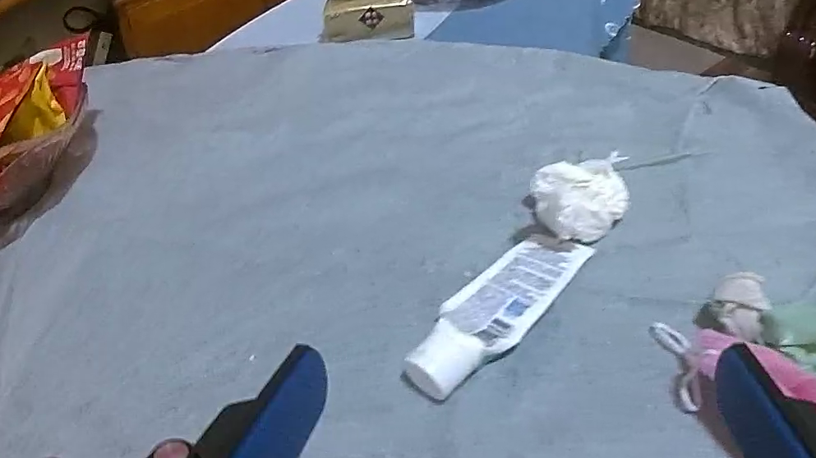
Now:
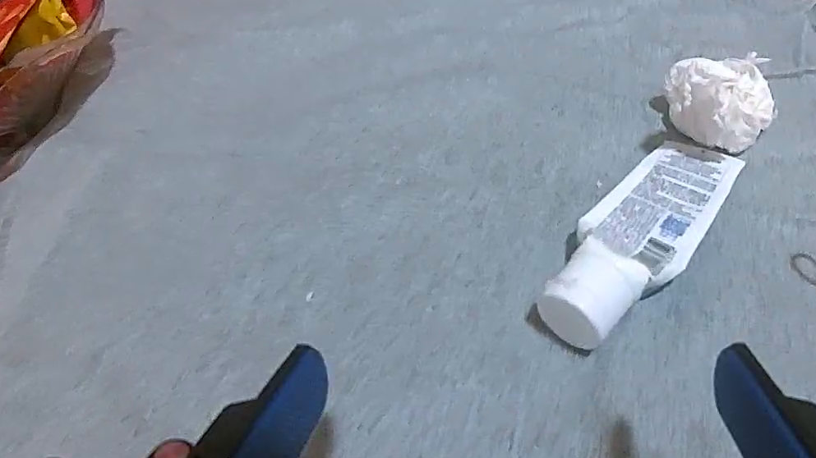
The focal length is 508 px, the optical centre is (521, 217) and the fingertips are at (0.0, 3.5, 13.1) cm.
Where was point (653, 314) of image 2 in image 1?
[494, 375]
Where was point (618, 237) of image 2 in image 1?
[468, 318]
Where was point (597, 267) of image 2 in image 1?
[441, 342]
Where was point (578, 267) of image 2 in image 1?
[428, 343]
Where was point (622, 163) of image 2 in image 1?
[488, 256]
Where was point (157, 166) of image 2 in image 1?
[132, 250]
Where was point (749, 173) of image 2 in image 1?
[597, 259]
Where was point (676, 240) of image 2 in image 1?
[516, 319]
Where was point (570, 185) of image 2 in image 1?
[444, 275]
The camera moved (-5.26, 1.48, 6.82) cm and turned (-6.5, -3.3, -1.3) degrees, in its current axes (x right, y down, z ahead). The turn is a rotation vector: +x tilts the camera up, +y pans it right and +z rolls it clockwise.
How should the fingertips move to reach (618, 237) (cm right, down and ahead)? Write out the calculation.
Match in image 1: (468, 318)
Lens distortion: small
Corrected for the turn = (468, 318) rotated by (6.5, 3.3, 1.3) degrees = (496, 258)
Shift in x = 496 − 618 = -122 px
Pixels from centre = 496 − 521 = -25 px
Depth = (focal length × move right − pixels from centre × move ahead) / shift = (508 × (-5.26) − (-25) × 6.82) / (-122) = (-2672.08 − (-170.5)) / (-122) = -2501.58 / (-122) = 20.5 cm
Right of the camera = (x − centre x) × depth / focal length = (618 − 521) × 20.5 / 508 = 3.9 cm
Down from the camera = (y − centre y) × depth / focal length = (237 − 217) × 20.5 / 508 = 0.8 cm
Offset = (right, down, depth) − fingertips = (3.9, 0.8, 20.5) − (0.0, 3.5, 13.1) = (3.9, -2.7, 7.4) cm
Between the fingers? no
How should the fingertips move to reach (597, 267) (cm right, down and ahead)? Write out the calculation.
Match in image 1: (441, 342)
Lens distortion: small
Corrected for the turn = (441, 342) rotated by (6.5, 3.3, 1.3) degrees = (470, 280)
Shift in x = 470 − 597 = -127 px
Pixels from centre = 470 − 521 = -51 px
Depth = (focal length × move right − pixels from centre × move ahead) / shift = (508 × (-5.26) − (-51) × 6.82) / (-127) = (-2672.08 − (-347.82)) / (-127) = -2324.26 / (-127) = 18.3 cm
Right of the camera = (x − centre x) × depth / focal length = (597 − 521) × 18.3 / 508 = 2.7 cm
Down from the camera = (y − centre y) × depth / focal length = (267 − 217) × 18.3 / 508 = 1.8 cm
Offset = (right, down, depth) − fingertips = (2.7, 1.8, 18.3) − (0.0, 3.5, 13.1) = (2.7, -1.7, 5.2) cm
Between the fingers? no
